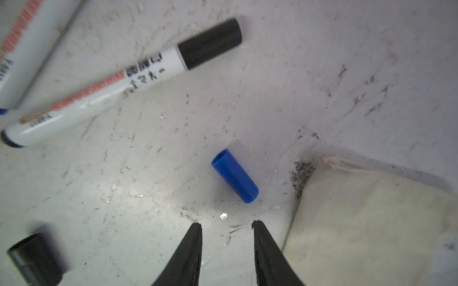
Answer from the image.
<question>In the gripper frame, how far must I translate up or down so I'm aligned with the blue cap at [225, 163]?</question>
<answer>1.2 in up</answer>
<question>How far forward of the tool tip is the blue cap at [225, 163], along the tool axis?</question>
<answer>0.8 in</answer>
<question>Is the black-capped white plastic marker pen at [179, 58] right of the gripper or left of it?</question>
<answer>Left</answer>
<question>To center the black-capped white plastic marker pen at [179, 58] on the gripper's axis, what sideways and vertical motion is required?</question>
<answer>0.9 in to the left, then 3.3 in up</answer>
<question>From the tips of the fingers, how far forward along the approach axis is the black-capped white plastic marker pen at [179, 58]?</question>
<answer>1.3 in</answer>
